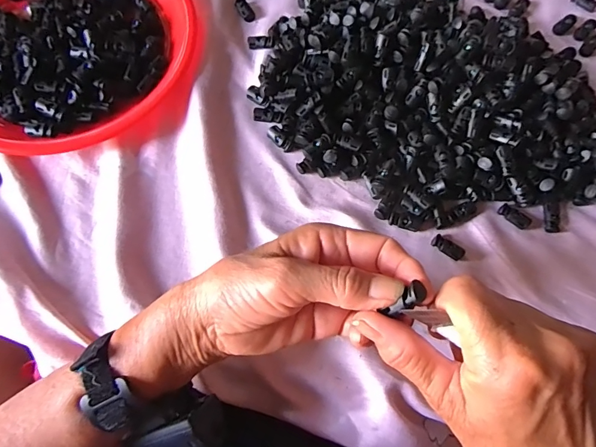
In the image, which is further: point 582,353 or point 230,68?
point 230,68

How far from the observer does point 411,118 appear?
1.251 ft

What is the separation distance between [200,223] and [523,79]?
0.32 metres

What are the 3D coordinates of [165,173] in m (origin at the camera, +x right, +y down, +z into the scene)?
(-0.122, -0.046, 0.369)

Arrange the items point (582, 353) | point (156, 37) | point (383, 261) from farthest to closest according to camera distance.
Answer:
1. point (156, 37)
2. point (383, 261)
3. point (582, 353)

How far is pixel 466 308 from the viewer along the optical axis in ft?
0.64

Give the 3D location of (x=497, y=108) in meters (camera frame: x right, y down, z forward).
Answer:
(0.179, -0.103, 0.371)

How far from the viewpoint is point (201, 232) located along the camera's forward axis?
1.128 ft

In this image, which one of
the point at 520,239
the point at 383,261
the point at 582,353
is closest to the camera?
the point at 582,353

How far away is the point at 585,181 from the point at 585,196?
14mm

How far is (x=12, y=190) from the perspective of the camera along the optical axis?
1.139ft

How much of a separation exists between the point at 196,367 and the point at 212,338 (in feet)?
0.10

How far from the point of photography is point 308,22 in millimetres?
400

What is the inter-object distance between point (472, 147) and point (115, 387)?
0.34 metres

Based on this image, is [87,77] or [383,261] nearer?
[383,261]

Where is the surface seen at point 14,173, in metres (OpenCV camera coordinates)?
(-0.250, -0.044, 0.350)

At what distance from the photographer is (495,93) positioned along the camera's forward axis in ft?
1.21

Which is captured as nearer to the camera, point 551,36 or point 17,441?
point 17,441

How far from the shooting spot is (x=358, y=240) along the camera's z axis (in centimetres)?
24.1

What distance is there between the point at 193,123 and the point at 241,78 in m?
0.07

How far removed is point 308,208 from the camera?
0.36 meters

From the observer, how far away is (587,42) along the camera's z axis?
437 millimetres

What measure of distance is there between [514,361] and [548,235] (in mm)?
231
